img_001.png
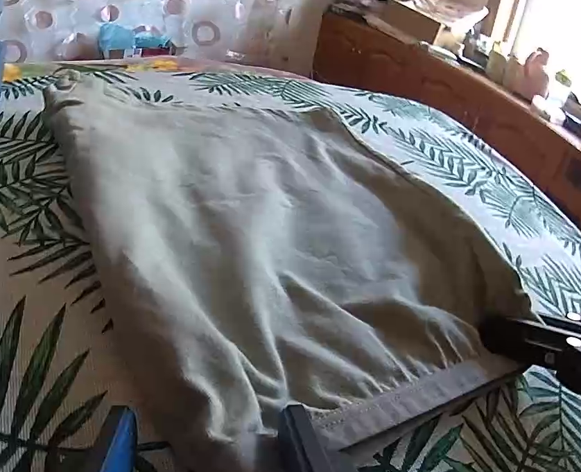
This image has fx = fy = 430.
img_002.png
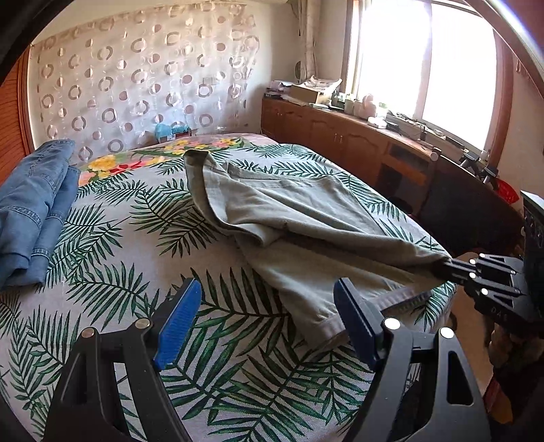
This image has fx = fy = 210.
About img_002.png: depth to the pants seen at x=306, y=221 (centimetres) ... 23.1
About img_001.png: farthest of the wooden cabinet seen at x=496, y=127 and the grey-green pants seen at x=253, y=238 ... wooden cabinet
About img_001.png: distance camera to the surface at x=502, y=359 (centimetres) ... 18.2
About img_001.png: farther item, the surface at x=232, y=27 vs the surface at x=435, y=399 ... surface at x=232, y=27
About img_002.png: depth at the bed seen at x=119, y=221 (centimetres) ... 24.0
